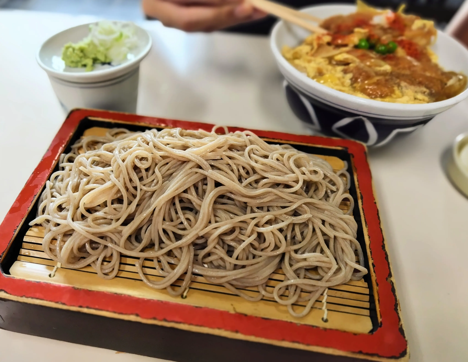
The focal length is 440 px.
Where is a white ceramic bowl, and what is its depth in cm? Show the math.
Location: (94, 81)
Edges: (38, 63), (137, 82)
Apparent size = √((137 - 38)² + (82 - 63)²) = 101 px
Actual size ≈ 7.5 cm
Distance = focal length × actual size / apparent size = 440 × 7.5 / 101 = 32.7 cm
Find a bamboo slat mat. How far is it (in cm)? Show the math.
Location: (200, 290)
Edges: (18, 259), (369, 309)
Apparent size = √((369 - 18)² + (309 - 259)²) = 355 px
Actual size ≈ 20.3 cm
Distance = focal length × actual size / apparent size = 440 × 20.3 / 355 = 25.2 cm
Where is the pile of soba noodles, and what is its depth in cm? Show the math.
Location: (204, 214)
Edges: (42, 193), (354, 235)
Apparent size = √((354 - 42)² + (235 - 193)²) = 315 px
Actual size ≈ 19.5 cm
Distance = focal length × actual size / apparent size = 440 × 19.5 / 315 = 27.2 cm
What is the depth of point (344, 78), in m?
0.33
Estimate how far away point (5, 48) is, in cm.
44.5
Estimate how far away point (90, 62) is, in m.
0.32
